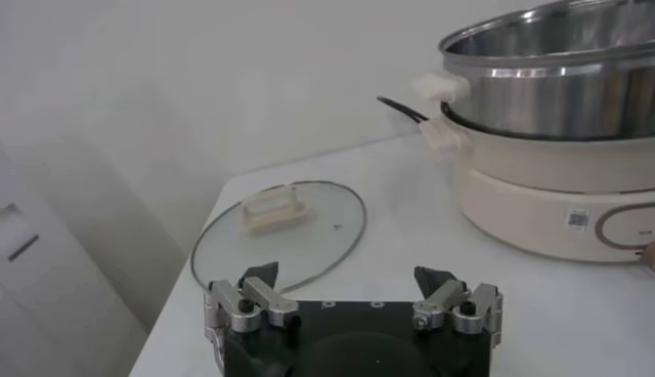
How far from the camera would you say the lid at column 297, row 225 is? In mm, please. ~518 millimetres
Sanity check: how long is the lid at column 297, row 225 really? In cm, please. ~26.9 centimetres
